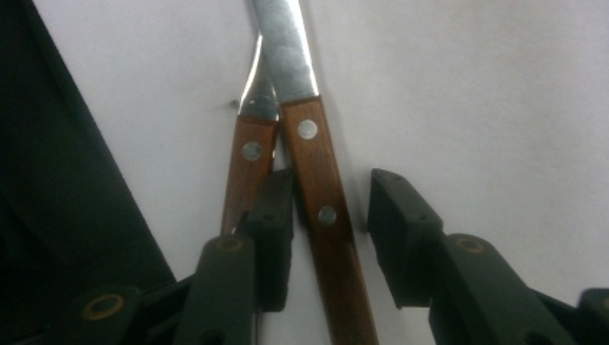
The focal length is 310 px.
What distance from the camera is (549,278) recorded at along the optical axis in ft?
0.382

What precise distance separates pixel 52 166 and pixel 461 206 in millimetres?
222

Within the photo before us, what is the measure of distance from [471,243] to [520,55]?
0.077 metres

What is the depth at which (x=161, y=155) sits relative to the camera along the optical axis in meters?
0.107

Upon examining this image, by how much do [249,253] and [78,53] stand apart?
9.2 cm

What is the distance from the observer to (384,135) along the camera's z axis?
0.108 m

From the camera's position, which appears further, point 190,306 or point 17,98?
point 17,98

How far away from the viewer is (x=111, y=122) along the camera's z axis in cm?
10.5

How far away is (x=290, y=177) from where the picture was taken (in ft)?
0.301

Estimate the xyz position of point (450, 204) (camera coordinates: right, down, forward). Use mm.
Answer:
(53, 11, 112)

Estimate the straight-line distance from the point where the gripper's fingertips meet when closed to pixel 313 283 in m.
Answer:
0.033

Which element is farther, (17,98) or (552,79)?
(17,98)

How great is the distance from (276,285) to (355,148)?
0.055 metres

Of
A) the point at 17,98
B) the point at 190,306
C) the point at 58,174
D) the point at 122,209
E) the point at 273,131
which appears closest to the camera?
the point at 190,306

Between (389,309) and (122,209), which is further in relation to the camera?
(122,209)

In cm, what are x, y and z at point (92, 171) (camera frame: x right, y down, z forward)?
(-13.2, -0.1, 19.5)

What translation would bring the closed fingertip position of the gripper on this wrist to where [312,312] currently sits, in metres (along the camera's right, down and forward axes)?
(-0.006, 0.044, 0.004)

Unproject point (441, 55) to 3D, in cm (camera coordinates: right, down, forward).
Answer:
(4.7, -4.0, 10.5)

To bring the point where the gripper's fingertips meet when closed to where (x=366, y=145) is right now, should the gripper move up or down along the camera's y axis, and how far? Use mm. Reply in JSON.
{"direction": "up", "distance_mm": 18}

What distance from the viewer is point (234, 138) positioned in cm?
10.0

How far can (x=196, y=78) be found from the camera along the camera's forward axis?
10.4cm

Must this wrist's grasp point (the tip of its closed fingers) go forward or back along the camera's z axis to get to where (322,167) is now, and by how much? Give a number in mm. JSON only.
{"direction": "back", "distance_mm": 18}

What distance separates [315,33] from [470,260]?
0.081 meters

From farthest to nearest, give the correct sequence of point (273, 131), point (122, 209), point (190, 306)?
point (122, 209) > point (273, 131) > point (190, 306)

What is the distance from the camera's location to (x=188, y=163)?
0.108 meters

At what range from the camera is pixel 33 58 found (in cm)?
15.4

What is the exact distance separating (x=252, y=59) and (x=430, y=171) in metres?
0.073
